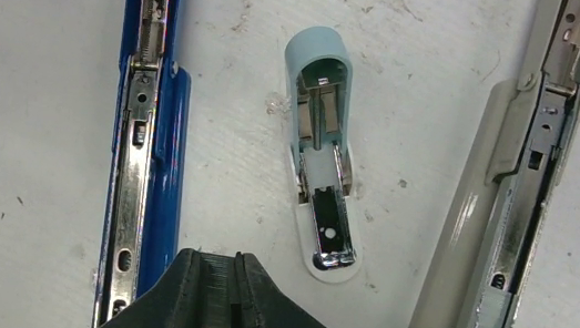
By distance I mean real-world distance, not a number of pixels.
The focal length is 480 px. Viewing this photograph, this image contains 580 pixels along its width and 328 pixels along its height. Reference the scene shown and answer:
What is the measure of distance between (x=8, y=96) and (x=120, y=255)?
0.106 metres

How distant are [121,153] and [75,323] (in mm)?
89

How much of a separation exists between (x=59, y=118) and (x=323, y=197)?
0.136 m

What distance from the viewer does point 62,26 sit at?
236mm

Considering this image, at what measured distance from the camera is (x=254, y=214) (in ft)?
0.753

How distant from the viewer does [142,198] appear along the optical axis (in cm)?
19.9

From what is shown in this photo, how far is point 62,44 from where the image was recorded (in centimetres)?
23.5

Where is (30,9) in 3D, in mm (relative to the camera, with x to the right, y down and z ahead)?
(-133, -80, 236)

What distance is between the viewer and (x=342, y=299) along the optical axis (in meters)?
0.227

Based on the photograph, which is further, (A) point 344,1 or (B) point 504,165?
(A) point 344,1

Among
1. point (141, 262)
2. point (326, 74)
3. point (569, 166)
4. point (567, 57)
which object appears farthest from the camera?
point (569, 166)

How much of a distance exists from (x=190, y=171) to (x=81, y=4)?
10.2cm

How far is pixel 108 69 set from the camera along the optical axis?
0.770ft

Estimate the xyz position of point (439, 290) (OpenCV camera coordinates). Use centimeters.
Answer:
(6.7, 5.8, 22.3)

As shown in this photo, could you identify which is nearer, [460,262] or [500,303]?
[500,303]

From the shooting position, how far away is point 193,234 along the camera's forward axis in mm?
227

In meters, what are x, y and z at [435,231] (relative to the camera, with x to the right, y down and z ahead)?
(0.067, 0.032, 0.234)

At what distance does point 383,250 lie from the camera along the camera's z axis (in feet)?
0.758

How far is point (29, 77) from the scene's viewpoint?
232 mm

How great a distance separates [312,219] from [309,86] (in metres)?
0.068

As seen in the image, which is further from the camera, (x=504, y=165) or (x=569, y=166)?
(x=569, y=166)

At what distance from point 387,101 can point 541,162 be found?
0.229 feet

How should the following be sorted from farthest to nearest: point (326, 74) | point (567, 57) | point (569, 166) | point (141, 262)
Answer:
point (569, 166) > point (567, 57) > point (141, 262) > point (326, 74)
